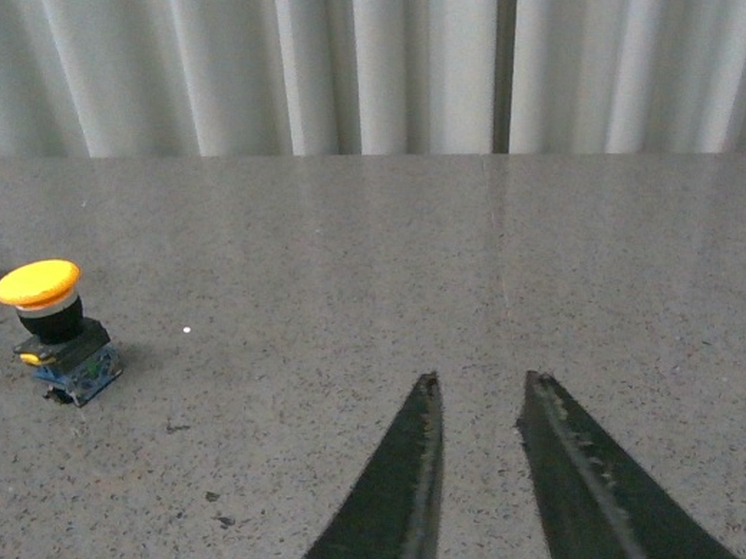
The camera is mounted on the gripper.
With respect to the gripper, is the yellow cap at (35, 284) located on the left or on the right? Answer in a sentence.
Relative to the gripper, the yellow cap at (35, 284) is on the left.

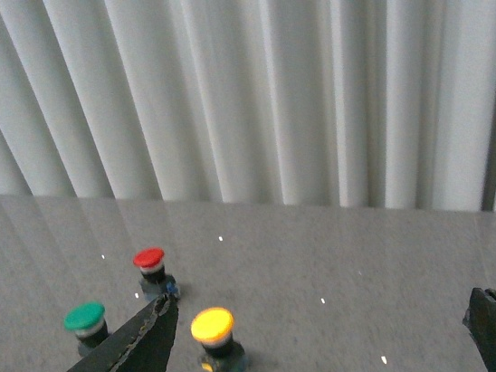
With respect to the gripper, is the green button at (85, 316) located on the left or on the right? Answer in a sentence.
Relative to the gripper, the green button at (85, 316) is on the left.

